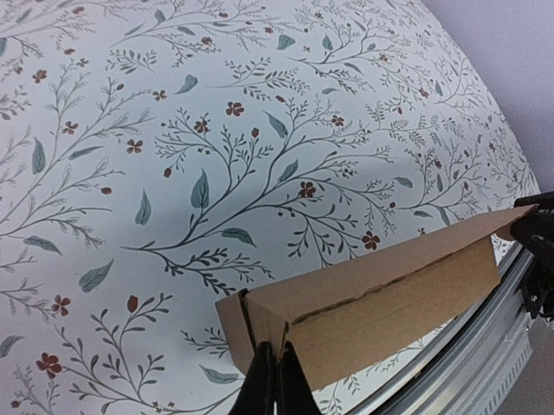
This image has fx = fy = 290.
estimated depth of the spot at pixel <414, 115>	33.4 cm
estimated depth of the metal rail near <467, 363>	24.6 cm
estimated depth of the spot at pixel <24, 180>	17.5 cm
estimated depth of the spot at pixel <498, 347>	26.7 cm
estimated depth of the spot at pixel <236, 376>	18.3 cm
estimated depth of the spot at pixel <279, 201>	23.7 cm
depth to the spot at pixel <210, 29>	27.6 cm
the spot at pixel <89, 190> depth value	19.2 cm
